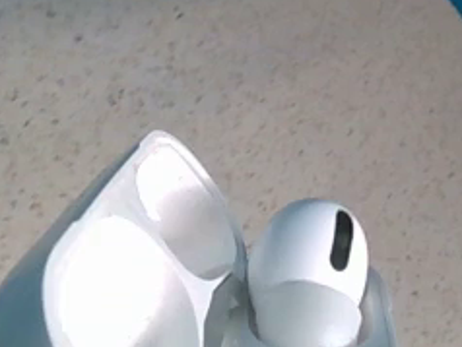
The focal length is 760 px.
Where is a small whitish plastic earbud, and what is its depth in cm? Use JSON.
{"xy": [311, 256], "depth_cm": 8.8}
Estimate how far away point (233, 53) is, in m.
0.438
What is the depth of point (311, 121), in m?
0.450
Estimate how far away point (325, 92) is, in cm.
47.4
